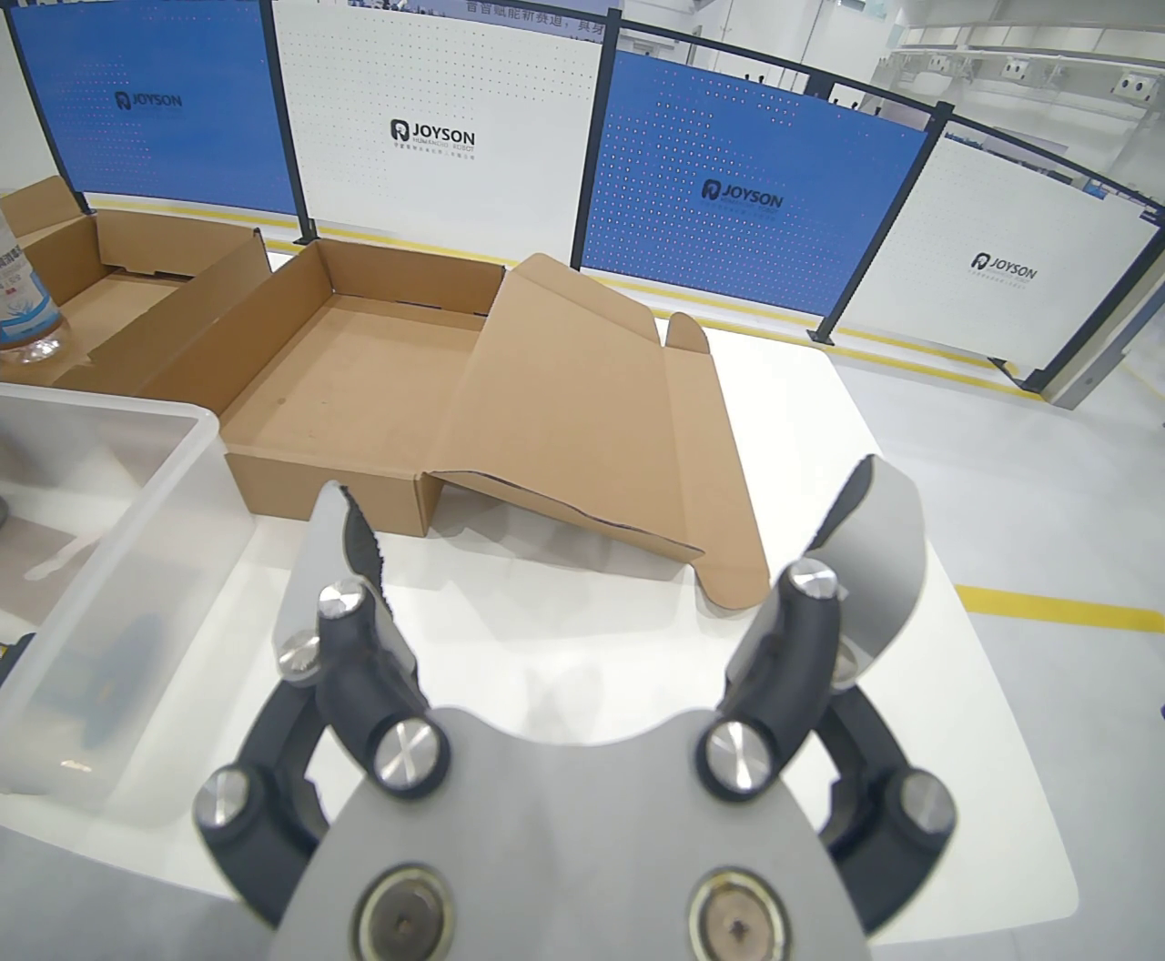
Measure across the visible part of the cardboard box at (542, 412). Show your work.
Physical size ≈ 48.0 cm
Endpoints: (194, 342), (735, 452)
Size in the image = sqrt((735 - 194)^2 + (452 - 342)^2) = 552 px
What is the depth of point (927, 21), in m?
2.199
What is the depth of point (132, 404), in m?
0.234
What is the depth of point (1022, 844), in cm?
23.0
